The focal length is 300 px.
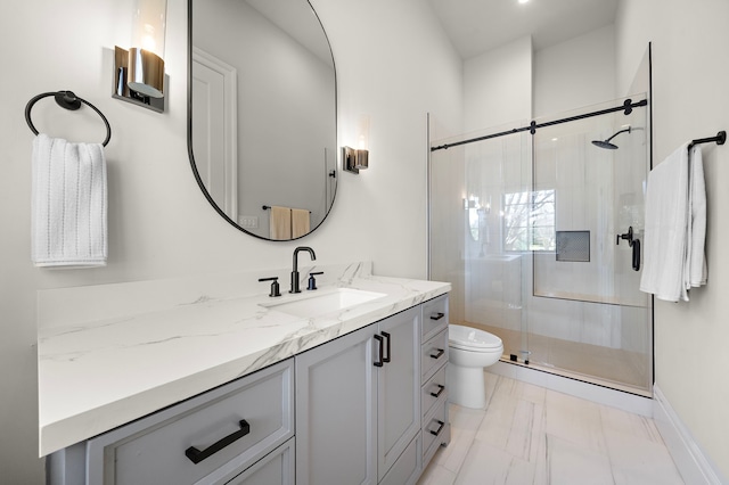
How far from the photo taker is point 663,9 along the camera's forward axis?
1637 mm

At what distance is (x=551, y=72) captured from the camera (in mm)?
3369

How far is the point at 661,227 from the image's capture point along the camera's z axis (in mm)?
1467

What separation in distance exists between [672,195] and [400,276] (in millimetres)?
1533

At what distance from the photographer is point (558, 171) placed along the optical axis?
2.55 meters

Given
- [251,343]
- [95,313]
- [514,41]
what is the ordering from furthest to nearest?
[514,41] → [95,313] → [251,343]

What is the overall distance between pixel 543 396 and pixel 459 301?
0.96 metres

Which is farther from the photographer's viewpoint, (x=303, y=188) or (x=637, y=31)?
(x=637, y=31)

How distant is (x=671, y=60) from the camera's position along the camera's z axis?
1564 millimetres

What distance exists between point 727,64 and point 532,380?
217 cm

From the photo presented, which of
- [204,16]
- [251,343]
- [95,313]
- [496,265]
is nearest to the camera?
[251,343]

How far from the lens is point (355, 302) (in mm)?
1402

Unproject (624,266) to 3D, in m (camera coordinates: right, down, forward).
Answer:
(1.93, 0.18, 2.19)

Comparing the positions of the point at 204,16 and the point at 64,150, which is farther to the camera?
the point at 204,16

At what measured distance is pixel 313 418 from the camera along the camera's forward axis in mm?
785

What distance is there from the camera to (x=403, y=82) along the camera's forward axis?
7.80 feet

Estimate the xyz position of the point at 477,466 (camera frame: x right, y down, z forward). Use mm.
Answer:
(565, 1115, 1474)

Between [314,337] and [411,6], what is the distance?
2.89 m

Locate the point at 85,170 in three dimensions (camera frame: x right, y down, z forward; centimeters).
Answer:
(-75, -19, 79)

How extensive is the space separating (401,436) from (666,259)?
145 centimetres

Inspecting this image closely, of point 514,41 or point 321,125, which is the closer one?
point 321,125

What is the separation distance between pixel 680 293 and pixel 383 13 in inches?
95.2

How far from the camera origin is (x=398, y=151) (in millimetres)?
2314
